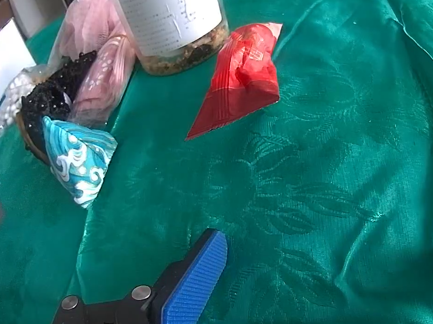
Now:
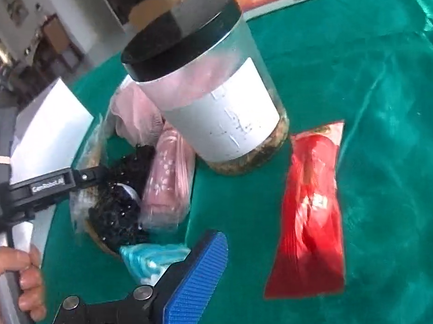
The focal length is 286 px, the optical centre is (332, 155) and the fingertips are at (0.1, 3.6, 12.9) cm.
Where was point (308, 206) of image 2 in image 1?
[244, 54]
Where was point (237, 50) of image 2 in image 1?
out of view
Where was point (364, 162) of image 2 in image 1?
[301, 53]
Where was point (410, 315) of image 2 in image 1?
[356, 179]
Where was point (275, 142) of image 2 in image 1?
[214, 44]
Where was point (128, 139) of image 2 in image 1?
[72, 54]
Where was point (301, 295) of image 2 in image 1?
[228, 122]
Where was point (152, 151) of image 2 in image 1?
[94, 56]
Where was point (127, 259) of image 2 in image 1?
[48, 131]
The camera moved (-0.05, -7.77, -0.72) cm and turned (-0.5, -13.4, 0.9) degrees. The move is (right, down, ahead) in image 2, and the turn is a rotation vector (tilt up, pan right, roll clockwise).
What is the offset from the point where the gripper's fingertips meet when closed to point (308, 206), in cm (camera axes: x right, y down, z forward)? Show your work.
In image 1: (244, 54)
Lens distortion: significant, but it mostly cancels in the depth
With the camera's turn undone = (244, 54) rotated by (0.5, 13.4, -0.9) degrees = (312, 56)
Shift in y = 56 - 206 = -150 px
Pixels from centre = 56 - 155 = -99 px
Depth = (focal length × move down - pixels from centre × move ahead) / shift = (286 × (-7.77) - (-99) × (-0.72)) / (-150) = (-2222.22 - 71.28) / (-150) = -2293.5 / (-150) = 15.3 cm
Right of the camera = (x - centre x) × depth / focal length = (308 - 332) × 15.3 / 286 = -1.3 cm
Down from the camera = (y - centre y) × depth / focal length = (206 - 155) × 15.3 / 286 = 2.7 cm
Offset = (right, down, depth) - fingertips = (-1.3, 2.7, 15.3) - (0.1, 3.6, 12.9) = (-1.4, -0.9, 2.4) cm
Between the fingers? no
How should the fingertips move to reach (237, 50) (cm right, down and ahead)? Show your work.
In image 1: out of view, so can't triangulate
Estimated depth ≈ 15.7 cm
Right of the camera ≈ -5.6 cm
Down from the camera ≈ -6.3 cm
Offset = (right, down, depth) - fingertips = (-5.6, -6.3, 15.7) - (0.1, 3.6, 12.9) = (-5.7, -9.9, 2.8) cm
Between the fingers? no
